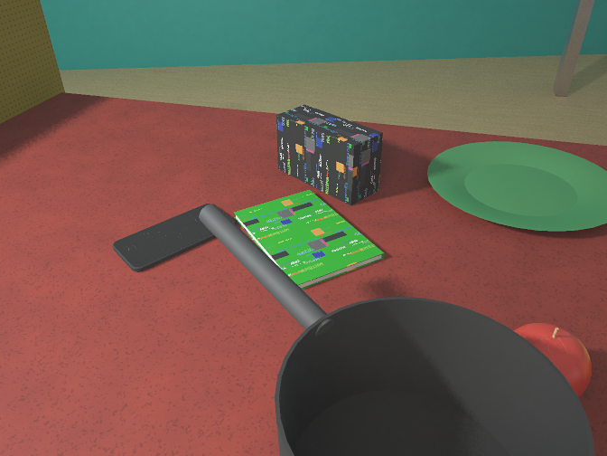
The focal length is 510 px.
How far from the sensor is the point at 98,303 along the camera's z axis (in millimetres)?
593

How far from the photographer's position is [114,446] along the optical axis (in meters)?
0.442

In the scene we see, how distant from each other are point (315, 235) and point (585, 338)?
32.3 cm

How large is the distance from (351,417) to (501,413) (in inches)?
4.89

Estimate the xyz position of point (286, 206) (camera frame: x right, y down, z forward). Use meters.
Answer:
(-0.025, -0.031, 0.750)

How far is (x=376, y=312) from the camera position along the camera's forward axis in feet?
1.430

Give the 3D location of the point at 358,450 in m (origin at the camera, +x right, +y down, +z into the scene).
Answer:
(0.046, 0.187, 0.439)

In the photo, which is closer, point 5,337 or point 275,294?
point 275,294

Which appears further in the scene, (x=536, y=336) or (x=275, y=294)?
(x=536, y=336)

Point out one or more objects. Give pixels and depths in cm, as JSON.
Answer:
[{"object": "phone", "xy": [163, 241], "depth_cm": 68.3}, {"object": "box", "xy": [330, 153], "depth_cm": 75.5}, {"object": "book", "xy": [307, 238], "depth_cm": 68.4}, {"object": "plate", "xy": [527, 185], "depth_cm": 80.4}]

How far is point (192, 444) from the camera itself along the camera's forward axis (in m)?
0.445

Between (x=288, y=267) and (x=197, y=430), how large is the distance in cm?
23.4

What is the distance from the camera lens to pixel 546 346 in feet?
1.493

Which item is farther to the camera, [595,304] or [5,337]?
[595,304]

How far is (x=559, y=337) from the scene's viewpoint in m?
0.462

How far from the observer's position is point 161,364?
0.519 meters

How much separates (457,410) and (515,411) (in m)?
0.063

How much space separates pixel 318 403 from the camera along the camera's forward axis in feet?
1.501
